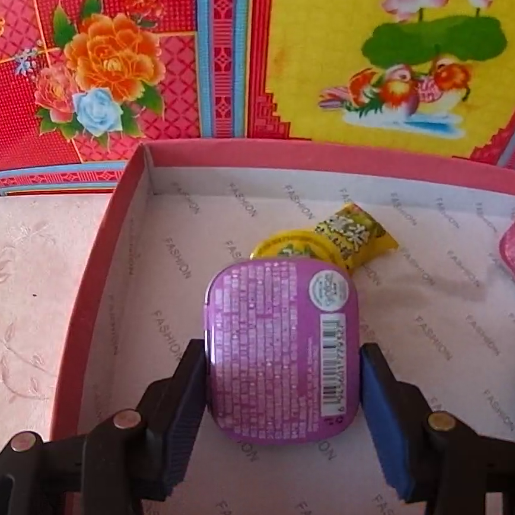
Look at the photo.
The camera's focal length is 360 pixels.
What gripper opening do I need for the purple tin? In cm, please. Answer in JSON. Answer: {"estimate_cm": 4.6}
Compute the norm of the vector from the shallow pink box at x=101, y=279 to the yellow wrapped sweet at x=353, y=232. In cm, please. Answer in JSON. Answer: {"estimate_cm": 9.7}
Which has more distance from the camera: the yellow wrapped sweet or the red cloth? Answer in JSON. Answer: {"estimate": "yellow wrapped sweet"}
